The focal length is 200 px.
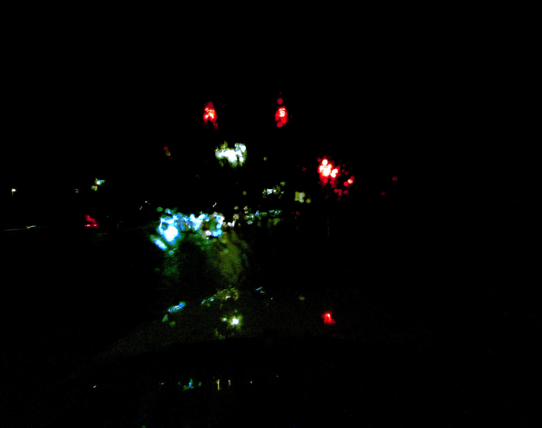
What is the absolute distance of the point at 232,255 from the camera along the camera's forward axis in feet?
24.5

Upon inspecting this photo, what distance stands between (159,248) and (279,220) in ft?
204

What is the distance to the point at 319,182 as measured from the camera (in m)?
9.78

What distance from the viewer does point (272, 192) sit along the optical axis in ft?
231

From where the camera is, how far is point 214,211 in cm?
1969

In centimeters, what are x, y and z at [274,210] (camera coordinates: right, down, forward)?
(-11, -87, 7076)

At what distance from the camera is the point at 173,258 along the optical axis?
7.01 m

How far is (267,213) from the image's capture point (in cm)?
7085

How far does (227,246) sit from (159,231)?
1933 centimetres

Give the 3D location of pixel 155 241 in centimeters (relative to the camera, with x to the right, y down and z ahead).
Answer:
(-676, 160, 1151)

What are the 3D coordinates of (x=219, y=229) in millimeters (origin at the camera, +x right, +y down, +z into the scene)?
(-5478, 1579, 19943)

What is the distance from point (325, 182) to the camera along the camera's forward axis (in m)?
28.5

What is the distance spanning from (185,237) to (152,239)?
240 inches

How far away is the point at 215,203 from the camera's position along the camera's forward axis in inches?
784

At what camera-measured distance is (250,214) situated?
5734 cm

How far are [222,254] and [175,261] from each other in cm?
164

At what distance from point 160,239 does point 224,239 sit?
420cm
